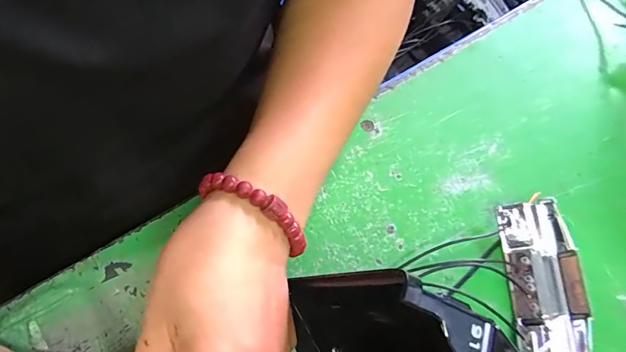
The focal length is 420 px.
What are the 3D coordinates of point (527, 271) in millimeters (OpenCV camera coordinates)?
(128, 59, 278)

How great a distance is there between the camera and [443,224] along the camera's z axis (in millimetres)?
292

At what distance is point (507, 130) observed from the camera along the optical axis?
332 millimetres

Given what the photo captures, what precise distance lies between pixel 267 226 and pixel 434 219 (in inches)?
5.47

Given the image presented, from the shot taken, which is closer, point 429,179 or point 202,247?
point 202,247

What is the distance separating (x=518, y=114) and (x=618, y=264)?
117mm

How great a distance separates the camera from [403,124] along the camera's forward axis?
1.061ft

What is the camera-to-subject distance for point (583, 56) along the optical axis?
37.7 centimetres

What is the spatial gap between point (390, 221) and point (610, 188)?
0.15m

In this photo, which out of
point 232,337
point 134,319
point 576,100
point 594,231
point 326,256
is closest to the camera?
point 232,337

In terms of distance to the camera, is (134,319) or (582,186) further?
(582,186)

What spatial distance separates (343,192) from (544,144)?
14.9 centimetres

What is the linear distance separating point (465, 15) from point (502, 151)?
336 millimetres

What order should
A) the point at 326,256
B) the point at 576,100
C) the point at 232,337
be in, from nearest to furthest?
the point at 232,337 → the point at 326,256 → the point at 576,100

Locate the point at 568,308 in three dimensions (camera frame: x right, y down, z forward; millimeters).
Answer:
(148, 79, 270)

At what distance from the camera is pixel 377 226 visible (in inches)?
11.25

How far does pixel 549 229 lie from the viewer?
28.5 centimetres

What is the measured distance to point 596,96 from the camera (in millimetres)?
358

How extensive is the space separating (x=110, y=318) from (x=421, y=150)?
9.24 inches

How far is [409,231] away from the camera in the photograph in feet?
0.94

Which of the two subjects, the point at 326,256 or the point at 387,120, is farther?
the point at 387,120

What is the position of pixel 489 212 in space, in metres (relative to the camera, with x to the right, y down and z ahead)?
(0.113, 0.025, 0.298)

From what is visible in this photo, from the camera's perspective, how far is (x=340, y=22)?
0.822 ft
